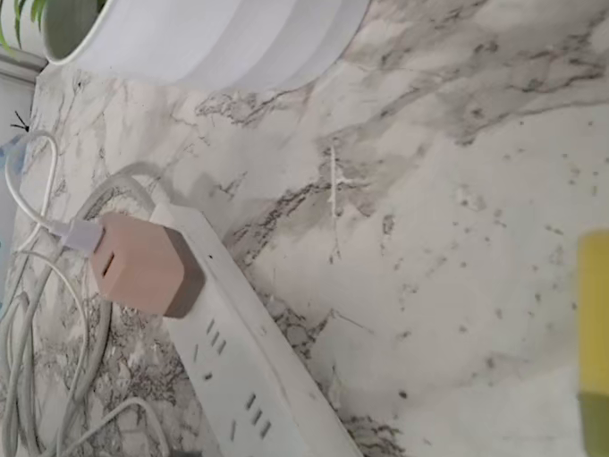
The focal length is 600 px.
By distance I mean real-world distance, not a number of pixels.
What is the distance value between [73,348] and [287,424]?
28.1 cm

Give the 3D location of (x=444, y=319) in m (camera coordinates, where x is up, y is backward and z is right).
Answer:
(-0.026, -0.225, 0.042)

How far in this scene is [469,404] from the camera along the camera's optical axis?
0.704ft

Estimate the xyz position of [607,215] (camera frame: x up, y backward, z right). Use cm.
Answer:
(0.5, -19.5, 7.7)

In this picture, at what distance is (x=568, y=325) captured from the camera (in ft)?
0.651

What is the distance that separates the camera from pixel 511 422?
0.673ft

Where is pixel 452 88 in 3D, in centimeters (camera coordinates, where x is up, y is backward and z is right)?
(4.8, -23.5, 4.9)

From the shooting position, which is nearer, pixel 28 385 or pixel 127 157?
pixel 127 157

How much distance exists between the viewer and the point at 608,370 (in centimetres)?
14.8

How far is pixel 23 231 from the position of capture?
0.616 m

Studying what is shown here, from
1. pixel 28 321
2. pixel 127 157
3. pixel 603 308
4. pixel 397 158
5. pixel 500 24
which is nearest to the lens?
pixel 603 308

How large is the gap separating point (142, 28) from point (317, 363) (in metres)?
0.143

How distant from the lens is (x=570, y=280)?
7.85 inches

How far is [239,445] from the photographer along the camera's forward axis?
25.1 centimetres

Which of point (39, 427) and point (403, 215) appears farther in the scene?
point (39, 427)

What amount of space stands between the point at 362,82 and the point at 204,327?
0.122m

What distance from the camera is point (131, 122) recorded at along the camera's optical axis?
444 millimetres

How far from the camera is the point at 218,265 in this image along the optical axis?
0.299 meters

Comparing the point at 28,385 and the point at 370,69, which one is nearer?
the point at 370,69

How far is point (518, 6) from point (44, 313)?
0.450 m

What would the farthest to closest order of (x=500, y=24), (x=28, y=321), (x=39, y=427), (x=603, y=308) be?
(x=28, y=321) > (x=39, y=427) > (x=500, y=24) > (x=603, y=308)

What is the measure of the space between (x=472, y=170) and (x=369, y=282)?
55 mm

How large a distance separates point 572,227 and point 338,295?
0.089 metres
